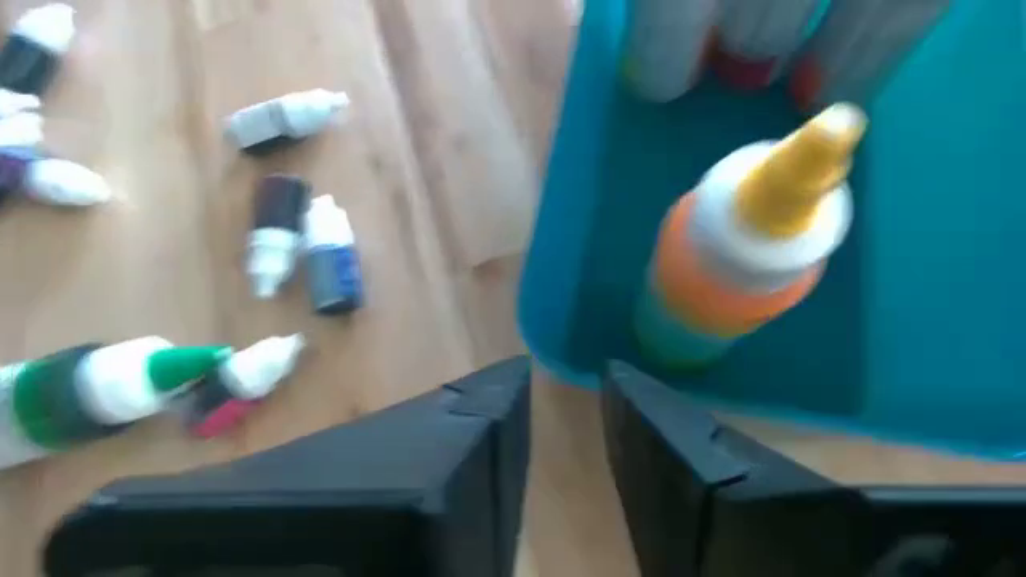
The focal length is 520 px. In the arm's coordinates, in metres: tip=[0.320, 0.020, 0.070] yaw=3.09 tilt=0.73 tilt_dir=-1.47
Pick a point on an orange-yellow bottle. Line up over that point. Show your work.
Orange-yellow bottle: at (751, 242)
Spot straight below the gripper: (582, 420)
Gap right in the image ~ 0.034 m
Gap up in the image ~ 0.021 m
Image right, in the arm's axes = (cos(yaw), sin(yaw)) = (cos(3.09), sin(3.09)) = (-0.999, 0.052)
Image up, in the arm's axes = (-sin(yaw), cos(yaw)) = (-0.052, -0.999)
Move = gap right * image right + gap up * image up = 0.034 * (-0.999, 0.052) + 0.021 * (-0.052, -0.999) = (-0.035, -0.019) m
Goal = tip + move = (0.320, 0.020) + (-0.035, -0.019) = (0.285, 0.001) m
Distance to move = sqrt((-0.035)**2 + (-0.019)**2) = 0.040 m
Already lined up (within 0.02 m)? 0.040 >= 0.02, so no
